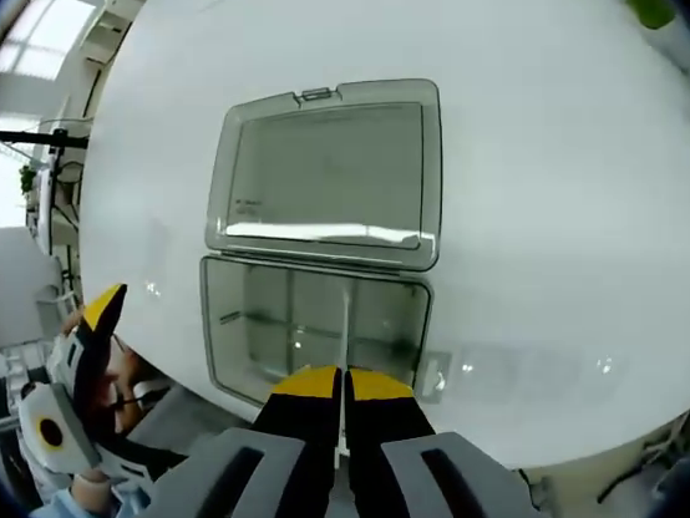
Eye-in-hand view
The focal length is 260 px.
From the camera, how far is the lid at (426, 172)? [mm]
138 mm
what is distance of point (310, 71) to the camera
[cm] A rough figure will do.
18 cm
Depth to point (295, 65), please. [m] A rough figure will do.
0.19 m
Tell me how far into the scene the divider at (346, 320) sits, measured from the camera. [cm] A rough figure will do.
19 cm
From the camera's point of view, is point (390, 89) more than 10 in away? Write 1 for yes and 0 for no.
0
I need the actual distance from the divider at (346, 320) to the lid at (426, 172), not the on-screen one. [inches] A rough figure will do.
5 in
